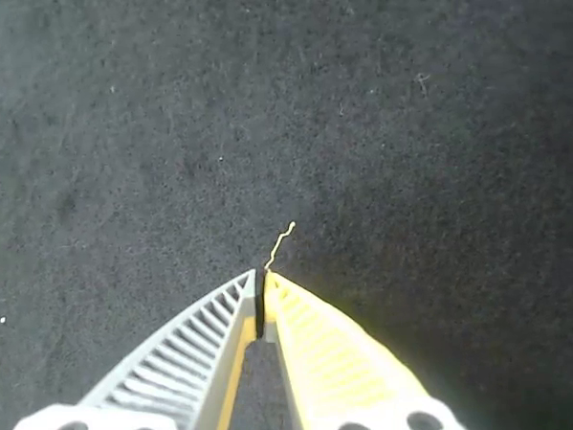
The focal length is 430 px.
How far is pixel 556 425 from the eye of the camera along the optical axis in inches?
4.58

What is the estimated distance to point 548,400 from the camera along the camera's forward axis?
0.385ft

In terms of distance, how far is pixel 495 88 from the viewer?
0.125m

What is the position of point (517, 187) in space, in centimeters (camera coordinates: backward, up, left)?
(-12.2, 0.8, -6.4)

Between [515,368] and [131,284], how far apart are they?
4.95 inches

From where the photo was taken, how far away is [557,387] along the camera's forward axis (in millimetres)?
117

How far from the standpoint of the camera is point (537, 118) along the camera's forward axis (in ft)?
0.397

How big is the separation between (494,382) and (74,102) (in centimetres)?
17.3

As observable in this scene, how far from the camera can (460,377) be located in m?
0.124

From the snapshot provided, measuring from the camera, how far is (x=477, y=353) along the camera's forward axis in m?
0.123

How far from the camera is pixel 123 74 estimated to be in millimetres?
163

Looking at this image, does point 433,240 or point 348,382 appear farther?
point 433,240

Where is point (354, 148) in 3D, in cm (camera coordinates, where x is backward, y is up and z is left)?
(-13.6, 2.1, -2.1)

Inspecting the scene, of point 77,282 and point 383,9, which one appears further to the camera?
point 77,282

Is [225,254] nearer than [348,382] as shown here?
No

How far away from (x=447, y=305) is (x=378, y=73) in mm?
72

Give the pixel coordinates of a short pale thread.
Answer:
(292, 225)
